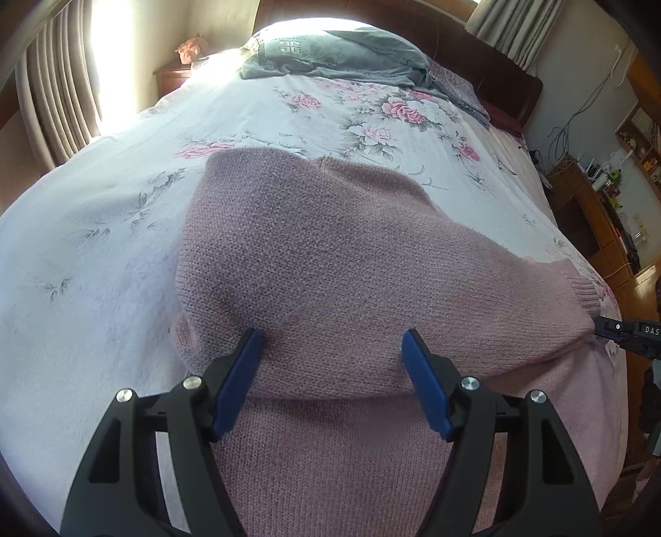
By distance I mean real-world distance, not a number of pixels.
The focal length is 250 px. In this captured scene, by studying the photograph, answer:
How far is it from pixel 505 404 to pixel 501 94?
184.4 centimetres

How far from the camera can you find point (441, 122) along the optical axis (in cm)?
69.1

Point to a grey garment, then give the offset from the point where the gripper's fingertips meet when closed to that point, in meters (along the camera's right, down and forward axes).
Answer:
(331, 58), offset (-0.004, -0.808, 0.553)

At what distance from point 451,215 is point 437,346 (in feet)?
1.258

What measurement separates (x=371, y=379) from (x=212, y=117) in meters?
0.579

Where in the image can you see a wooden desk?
[599, 215]

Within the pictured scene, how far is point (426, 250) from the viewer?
0.160 meters

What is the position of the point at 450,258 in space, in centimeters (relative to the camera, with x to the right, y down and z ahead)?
(8.1, -0.9, 16.1)

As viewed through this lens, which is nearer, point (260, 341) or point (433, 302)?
point (260, 341)

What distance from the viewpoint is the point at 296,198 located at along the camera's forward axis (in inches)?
5.57

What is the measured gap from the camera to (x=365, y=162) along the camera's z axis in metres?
0.502

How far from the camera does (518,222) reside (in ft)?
1.644

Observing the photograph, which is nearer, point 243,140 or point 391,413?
point 391,413

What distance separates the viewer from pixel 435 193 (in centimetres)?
47.6

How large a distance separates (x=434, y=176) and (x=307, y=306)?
0.523 m

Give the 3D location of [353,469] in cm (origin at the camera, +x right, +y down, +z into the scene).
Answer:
(1.1, 10.3, 10.3)

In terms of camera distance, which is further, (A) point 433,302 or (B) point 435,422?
(A) point 433,302

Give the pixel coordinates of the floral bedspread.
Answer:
[103, 256]

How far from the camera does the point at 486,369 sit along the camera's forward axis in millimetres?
125

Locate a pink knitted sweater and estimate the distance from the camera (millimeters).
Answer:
(331, 256), 135 millimeters

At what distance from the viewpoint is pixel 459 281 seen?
0.151 m
